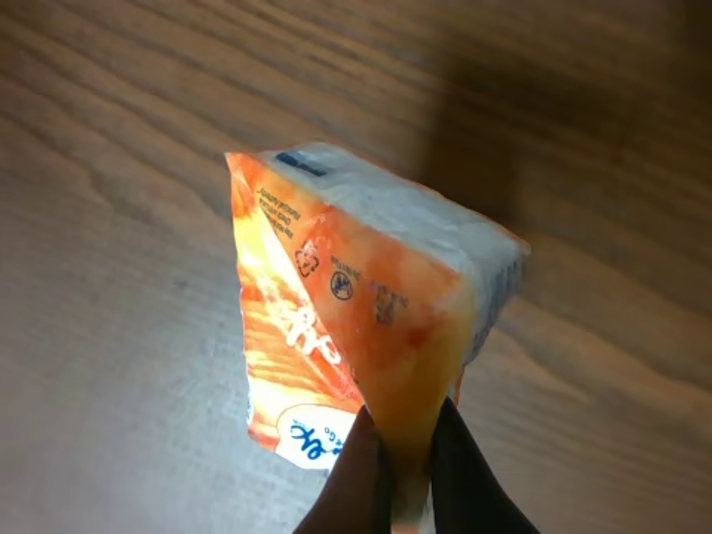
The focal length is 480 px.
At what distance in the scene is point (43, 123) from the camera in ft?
0.639

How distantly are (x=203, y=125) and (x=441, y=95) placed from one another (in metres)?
0.088

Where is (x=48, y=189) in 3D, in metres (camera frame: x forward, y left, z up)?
(0.198, 0.120, 0.031)

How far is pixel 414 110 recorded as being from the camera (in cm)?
17.0

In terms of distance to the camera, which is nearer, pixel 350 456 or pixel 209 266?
pixel 350 456

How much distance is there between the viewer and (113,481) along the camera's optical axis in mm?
212

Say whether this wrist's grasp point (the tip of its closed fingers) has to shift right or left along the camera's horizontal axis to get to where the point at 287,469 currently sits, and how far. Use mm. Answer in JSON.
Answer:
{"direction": "left", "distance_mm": 35}

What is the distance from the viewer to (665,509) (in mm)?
174

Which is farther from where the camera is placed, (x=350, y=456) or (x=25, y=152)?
(x=25, y=152)

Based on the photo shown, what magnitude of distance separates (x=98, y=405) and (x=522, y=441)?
173 mm

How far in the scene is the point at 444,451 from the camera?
0.069 m

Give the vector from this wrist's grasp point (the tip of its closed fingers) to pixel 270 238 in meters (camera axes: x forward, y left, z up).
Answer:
(0.004, 0.025, 0.040)

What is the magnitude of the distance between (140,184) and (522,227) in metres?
0.145

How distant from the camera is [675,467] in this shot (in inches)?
6.72

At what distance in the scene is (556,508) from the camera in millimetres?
181

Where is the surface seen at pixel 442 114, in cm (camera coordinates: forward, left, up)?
(16.8, -3.1, 5.4)

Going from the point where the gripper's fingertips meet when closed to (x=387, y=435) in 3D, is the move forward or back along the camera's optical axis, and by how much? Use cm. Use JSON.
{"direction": "back", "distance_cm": 2.0}

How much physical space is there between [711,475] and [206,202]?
0.216 metres

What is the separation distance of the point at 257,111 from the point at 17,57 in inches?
3.80

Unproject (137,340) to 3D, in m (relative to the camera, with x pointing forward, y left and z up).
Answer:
(0.201, 0.087, -0.030)

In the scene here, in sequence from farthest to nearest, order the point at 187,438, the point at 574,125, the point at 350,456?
1. the point at 187,438
2. the point at 574,125
3. the point at 350,456

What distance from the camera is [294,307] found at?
10.0 cm

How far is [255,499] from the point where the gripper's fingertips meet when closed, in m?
0.133

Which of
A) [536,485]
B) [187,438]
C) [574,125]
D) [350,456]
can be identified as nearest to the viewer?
[350,456]

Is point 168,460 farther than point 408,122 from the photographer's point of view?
Yes

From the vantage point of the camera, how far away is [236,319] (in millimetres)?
192

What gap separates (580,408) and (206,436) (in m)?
0.148
